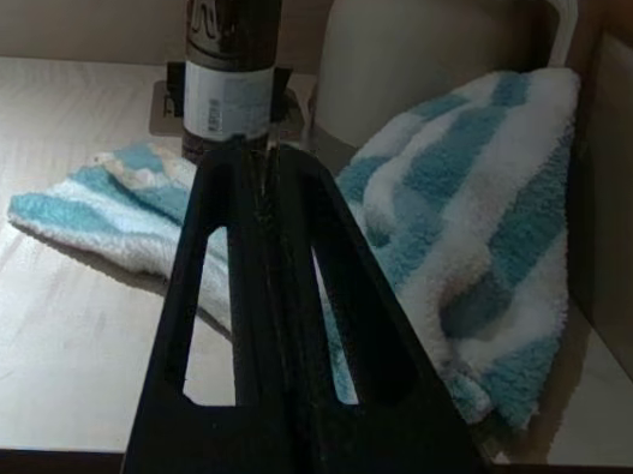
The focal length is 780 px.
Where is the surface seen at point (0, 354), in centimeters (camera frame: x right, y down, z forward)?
(-16.4, 6.1, 38.3)

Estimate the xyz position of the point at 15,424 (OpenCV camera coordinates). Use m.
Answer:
(-0.140, 0.087, 0.346)

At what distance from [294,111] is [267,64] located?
0.592ft

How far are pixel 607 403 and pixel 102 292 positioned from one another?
0.28 meters

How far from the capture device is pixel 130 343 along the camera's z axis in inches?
16.01

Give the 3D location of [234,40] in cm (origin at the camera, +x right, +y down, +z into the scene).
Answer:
(-5.6, -13.2, 50.9)

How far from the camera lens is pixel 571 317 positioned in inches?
19.24

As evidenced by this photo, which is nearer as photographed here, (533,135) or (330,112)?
(533,135)

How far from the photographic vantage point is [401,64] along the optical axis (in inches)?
19.87

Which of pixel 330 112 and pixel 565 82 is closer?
pixel 565 82

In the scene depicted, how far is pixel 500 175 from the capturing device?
1.380 feet

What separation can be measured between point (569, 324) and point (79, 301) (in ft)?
0.94

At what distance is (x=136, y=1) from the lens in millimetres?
742

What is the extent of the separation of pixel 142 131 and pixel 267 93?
146 millimetres

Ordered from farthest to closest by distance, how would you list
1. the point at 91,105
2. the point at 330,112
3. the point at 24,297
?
the point at 91,105 → the point at 330,112 → the point at 24,297

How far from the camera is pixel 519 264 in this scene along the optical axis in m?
0.42

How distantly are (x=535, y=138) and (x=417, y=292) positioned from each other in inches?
5.05

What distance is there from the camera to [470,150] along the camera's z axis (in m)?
0.43

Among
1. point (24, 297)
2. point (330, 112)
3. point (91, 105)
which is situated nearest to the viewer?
point (24, 297)

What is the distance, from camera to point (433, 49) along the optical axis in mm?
497

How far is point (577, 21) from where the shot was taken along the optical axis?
1.495 feet

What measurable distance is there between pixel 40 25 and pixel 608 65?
53.5 centimetres

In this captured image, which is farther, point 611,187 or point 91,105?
point 91,105
